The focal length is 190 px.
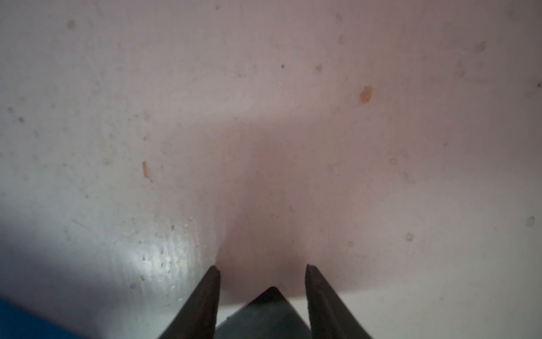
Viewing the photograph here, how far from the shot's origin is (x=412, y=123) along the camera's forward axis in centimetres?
9.7

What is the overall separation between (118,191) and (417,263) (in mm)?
161

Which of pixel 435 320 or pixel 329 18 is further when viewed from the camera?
pixel 435 320

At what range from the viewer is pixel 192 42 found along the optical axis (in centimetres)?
8.2

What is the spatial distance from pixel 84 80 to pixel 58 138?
0.085 feet

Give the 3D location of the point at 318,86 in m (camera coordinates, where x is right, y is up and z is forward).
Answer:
(0.027, 0.036, 0.090)

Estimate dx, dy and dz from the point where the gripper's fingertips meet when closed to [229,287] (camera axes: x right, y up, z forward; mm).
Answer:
(-15, -8, 5)

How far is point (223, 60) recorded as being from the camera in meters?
0.084

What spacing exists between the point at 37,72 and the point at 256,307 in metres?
0.142

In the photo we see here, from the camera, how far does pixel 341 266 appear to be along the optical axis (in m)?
0.104

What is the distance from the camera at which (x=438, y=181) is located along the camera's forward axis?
102 mm

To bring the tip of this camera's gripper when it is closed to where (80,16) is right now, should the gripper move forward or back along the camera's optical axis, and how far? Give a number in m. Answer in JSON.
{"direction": "back", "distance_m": 0.018}

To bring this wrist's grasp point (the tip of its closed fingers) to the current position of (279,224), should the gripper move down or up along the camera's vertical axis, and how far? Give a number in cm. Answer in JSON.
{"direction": "up", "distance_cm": 2.3}

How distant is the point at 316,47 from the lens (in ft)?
0.287

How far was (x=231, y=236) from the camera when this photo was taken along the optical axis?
0.313ft

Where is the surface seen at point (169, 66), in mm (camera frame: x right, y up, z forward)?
(-39, 41, 82)

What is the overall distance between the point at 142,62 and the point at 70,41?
0.028m

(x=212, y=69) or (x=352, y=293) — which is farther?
(x=352, y=293)

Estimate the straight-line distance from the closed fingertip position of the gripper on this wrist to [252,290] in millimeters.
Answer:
12

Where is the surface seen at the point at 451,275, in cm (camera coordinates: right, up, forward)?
(11.2, -5.9, 11.1)

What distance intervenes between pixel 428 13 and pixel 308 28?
0.059 m

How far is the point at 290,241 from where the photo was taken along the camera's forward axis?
9.9 cm

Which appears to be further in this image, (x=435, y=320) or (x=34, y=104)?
(x=435, y=320)

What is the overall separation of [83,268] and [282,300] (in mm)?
100

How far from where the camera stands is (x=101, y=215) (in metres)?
0.088
